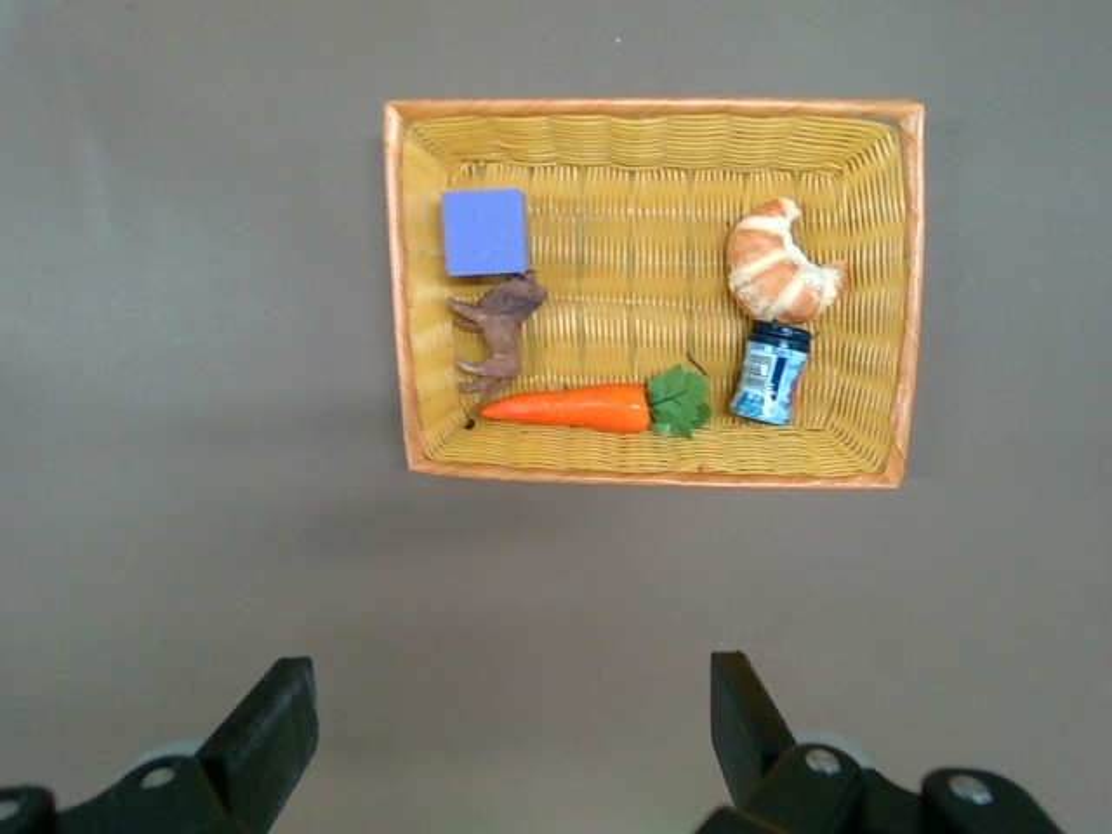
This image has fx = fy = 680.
Question: A person faces the camera. To push the cube @ (483,221) toward the croissant, which way should they slide it, their right or left?
Answer: left

Question: Should the camera swing right or left to bring the croissant toward the centre of the view?
Answer: right

Question: To fill a windowsill from end to end, which would you need a greater number of, the cube @ (483,221) or the basket @ (638,186)?
Answer: the cube

